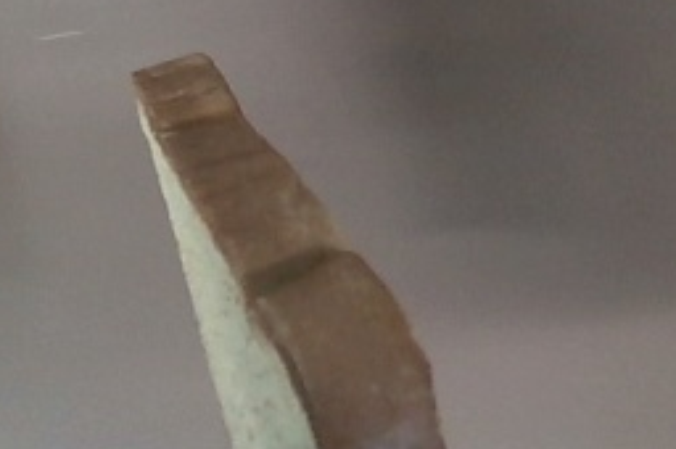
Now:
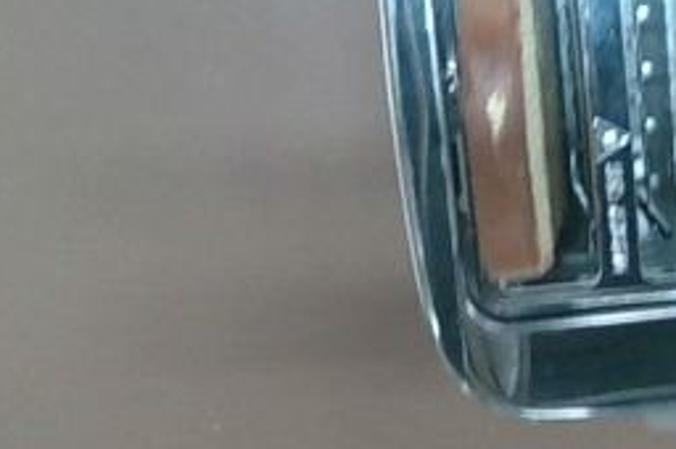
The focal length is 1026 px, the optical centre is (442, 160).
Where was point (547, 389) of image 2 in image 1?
out of view
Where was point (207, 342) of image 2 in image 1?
[567, 285]
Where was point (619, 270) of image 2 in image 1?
out of view
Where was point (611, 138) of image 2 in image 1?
out of view
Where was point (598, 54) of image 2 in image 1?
out of view
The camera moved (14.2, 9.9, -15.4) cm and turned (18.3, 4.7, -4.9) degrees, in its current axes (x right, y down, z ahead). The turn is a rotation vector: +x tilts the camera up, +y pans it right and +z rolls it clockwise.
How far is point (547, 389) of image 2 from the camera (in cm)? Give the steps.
Match in image 1: out of view, so can't triangulate
Depth ≈ 38.6 cm
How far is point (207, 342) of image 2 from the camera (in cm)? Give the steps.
Match in image 1: (567, 285)
Lens distortion: small
With the camera's turn undone = (567, 285) rotated by (-18.3, -4.7, 4.9) degrees = (463, 649)
Disparity in y = 649 - 342 = 307 px
Pixels from centre = 649 - 160 = 489 px
Depth = (focal length × move down - pixels from centre × move ahead) / disparity = (1026 × 9.9 - 489 × (-15.4)) / 307 = (10157.4 - (-7530.6)) / 307 = 17688 / 307 = 57.6 cm
